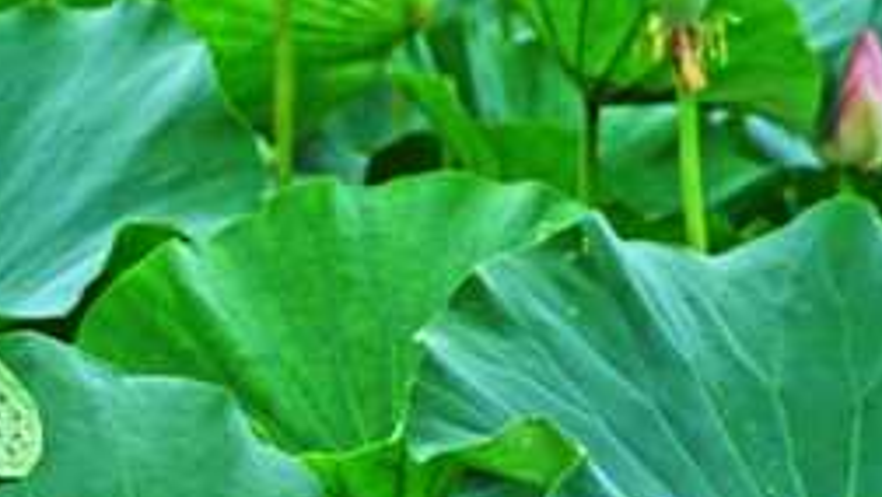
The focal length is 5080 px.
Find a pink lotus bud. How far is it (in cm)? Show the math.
Pixel: (862, 110)
Endpoints: (855, 166), (873, 33)
Size in the image = √((873 − 855)² + (166 − 33)²) = 134 px
Actual size ≈ 8.7 cm
Distance from the camera = focal length × actual size / size in the image = 5080 × 8.7 / 134 = 329.8 cm
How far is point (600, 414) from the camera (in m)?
2.894
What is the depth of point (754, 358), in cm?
295.6
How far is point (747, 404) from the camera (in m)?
2.931
